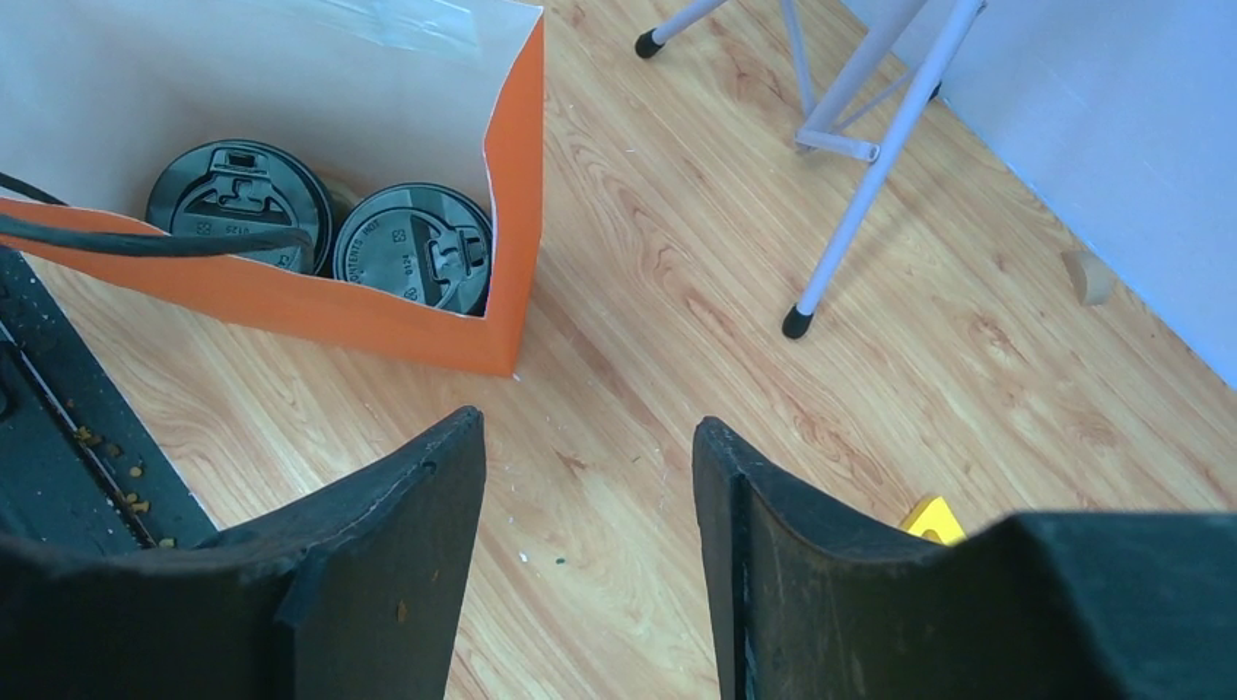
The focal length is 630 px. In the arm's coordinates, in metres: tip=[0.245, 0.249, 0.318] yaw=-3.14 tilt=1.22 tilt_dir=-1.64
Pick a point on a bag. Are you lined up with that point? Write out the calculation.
Bag: pixel (388, 88)
Spot straight below the gripper: (530, 516)
Error right in the picture ≈ -0.094 m
Error up in the picture ≈ 0.213 m
Picture right, in the arm's axes = (cos(yaw), sin(yaw)) = (cos(-3.14), sin(-3.14)) = (-1.000, -0.002)
Picture up, in the arm's axes = (-sin(yaw), cos(yaw)) = (0.002, -1.000)
Move = error right * picture right + error up * picture up = -0.094 * (-1.000, -0.002) + 0.213 * (0.002, -1.000) = (0.094, -0.213) m
Target = tip + move = (0.245, 0.249) + (0.094, -0.213) = (0.339, 0.036) m
Length of the move = sqrt(0.094^2 + (-0.213)^2) = 0.233 m
Lined up (within 0.02 m)? 0.233 >= 0.02, so no
